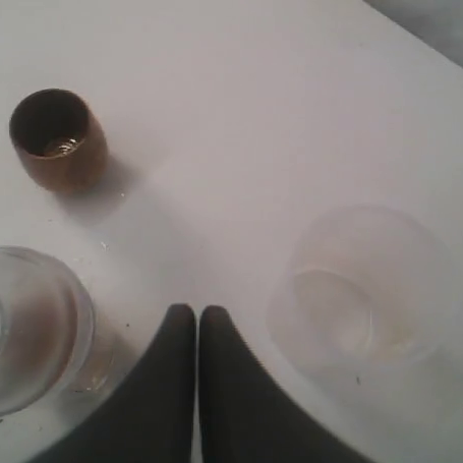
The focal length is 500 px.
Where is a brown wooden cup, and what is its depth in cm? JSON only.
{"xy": [56, 132], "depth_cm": 41.3}
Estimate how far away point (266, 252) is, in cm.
43.1
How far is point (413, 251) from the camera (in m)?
0.43
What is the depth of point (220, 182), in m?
0.46
